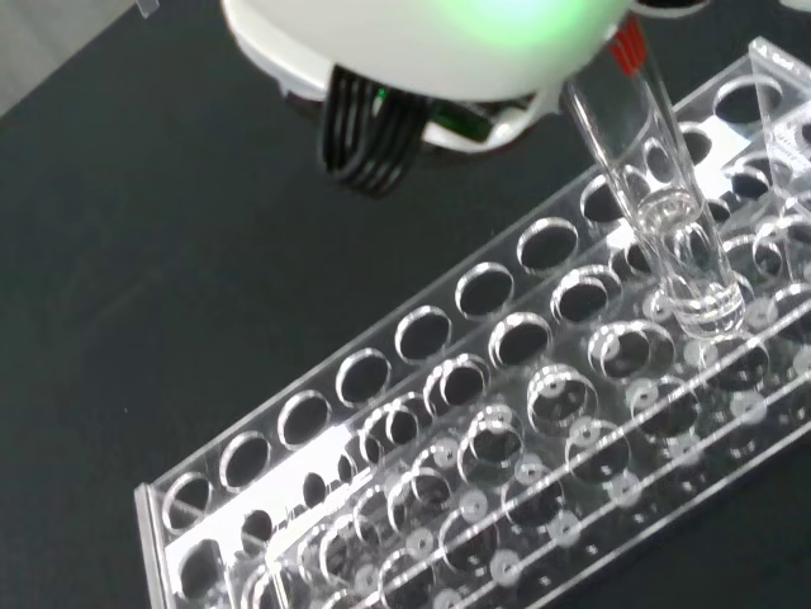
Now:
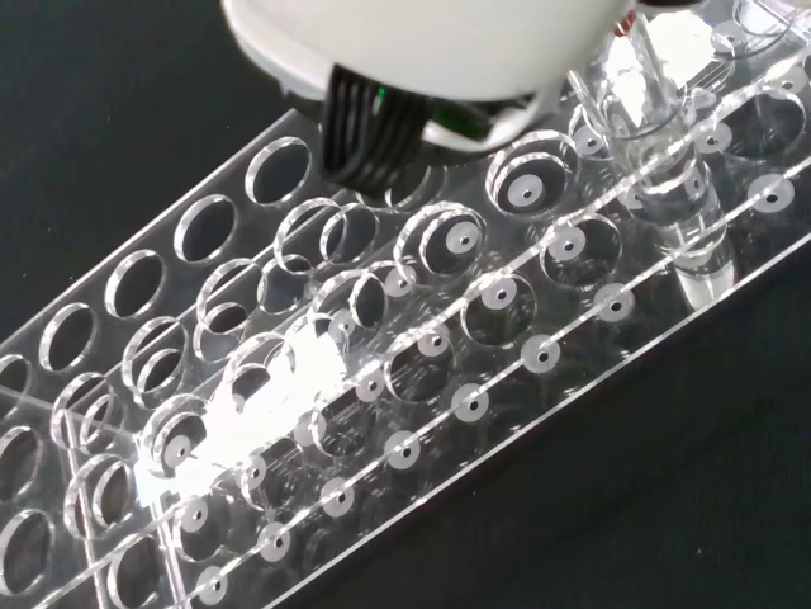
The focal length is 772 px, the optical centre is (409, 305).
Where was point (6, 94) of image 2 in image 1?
[130, 240]
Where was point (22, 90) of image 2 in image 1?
[145, 238]
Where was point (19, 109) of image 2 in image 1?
[142, 255]
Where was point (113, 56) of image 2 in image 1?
[229, 216]
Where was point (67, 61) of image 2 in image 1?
[187, 216]
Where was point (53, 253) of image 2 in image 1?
[176, 389]
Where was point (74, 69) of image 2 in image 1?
[193, 223]
